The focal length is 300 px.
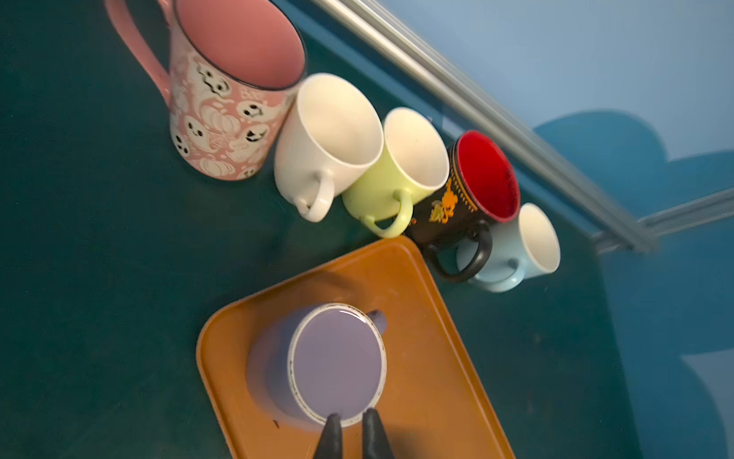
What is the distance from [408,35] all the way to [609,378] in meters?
0.67

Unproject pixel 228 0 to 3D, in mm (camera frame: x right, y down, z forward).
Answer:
(-94, -143, 208)

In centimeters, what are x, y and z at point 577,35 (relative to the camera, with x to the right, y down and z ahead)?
(26.4, -22.6, 41.5)

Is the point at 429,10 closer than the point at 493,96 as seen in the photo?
Yes

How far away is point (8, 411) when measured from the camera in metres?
0.15

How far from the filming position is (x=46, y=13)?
0.804 feet

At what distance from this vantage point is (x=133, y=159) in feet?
0.79

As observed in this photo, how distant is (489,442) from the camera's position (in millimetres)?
346

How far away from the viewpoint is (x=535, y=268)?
0.34 m

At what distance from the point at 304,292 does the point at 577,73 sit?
0.47 m

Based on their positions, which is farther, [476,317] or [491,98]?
[491,98]

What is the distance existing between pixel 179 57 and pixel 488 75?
0.42 m

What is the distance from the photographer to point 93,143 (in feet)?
0.75

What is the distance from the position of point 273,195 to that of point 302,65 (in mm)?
123

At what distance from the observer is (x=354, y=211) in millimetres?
338

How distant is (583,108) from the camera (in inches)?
19.55
